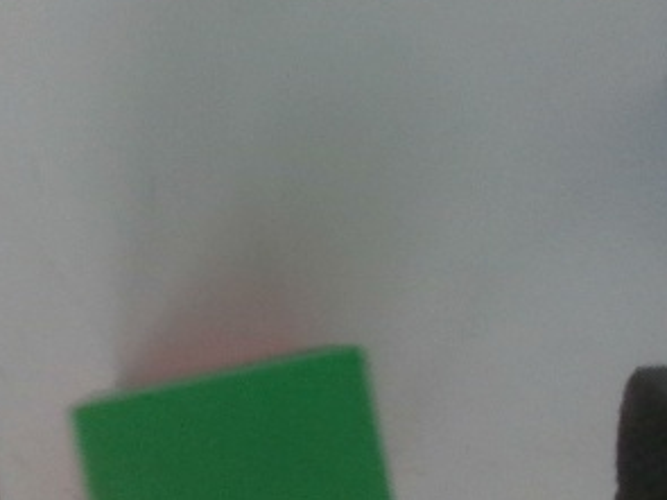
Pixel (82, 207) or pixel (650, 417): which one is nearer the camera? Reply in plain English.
Pixel (650, 417), it seems.
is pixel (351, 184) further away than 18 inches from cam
No
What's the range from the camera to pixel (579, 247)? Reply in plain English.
About 11.1 inches from the camera.
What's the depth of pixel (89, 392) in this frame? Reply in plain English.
Roughly 10.4 inches.
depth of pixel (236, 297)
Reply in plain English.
Maybe 10.7 inches.
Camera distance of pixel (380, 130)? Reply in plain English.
Depth: 11.0 inches.
